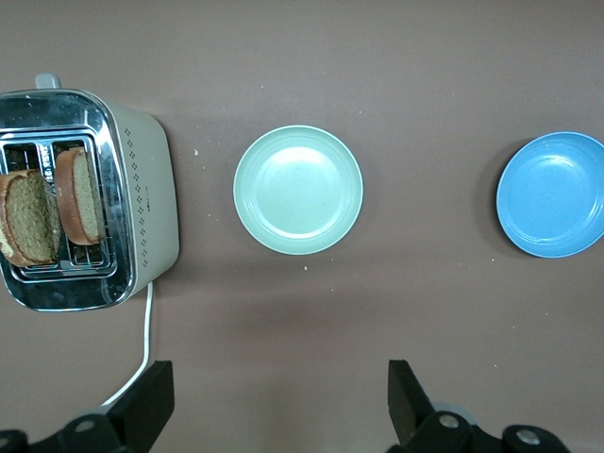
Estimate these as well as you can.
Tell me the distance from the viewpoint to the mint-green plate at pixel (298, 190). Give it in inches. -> 22.9
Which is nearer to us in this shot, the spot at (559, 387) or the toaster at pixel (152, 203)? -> toaster at pixel (152, 203)
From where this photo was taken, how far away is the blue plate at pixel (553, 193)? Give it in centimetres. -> 58.7
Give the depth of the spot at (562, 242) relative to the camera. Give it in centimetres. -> 59.2
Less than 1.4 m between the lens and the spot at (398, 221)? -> yes
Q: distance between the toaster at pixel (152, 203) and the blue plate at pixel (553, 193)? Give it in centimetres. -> 61.3
